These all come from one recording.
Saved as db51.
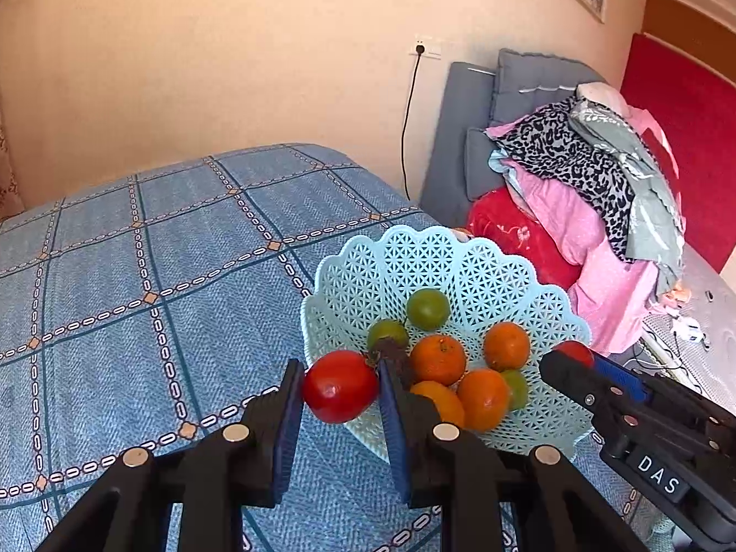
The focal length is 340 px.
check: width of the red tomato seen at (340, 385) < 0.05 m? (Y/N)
Y.

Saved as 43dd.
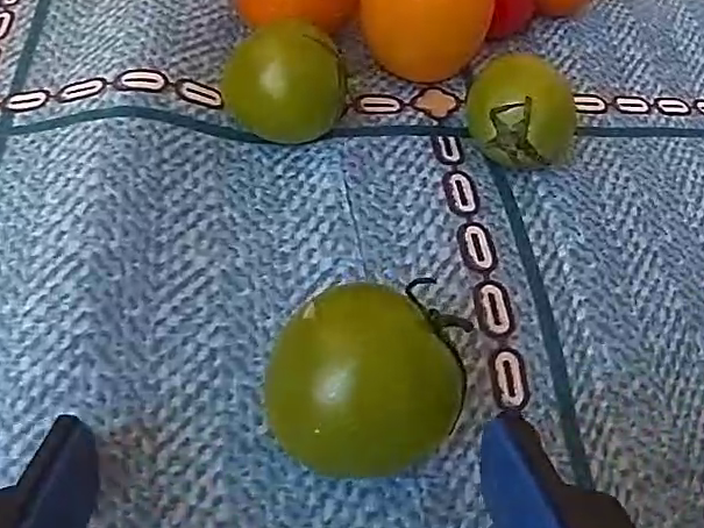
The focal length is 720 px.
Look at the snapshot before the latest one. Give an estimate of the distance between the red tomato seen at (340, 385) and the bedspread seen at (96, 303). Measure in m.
0.259

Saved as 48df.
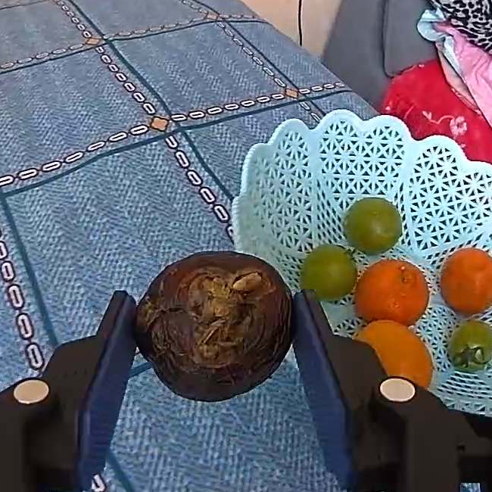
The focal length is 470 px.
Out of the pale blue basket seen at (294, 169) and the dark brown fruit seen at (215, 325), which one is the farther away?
pale blue basket

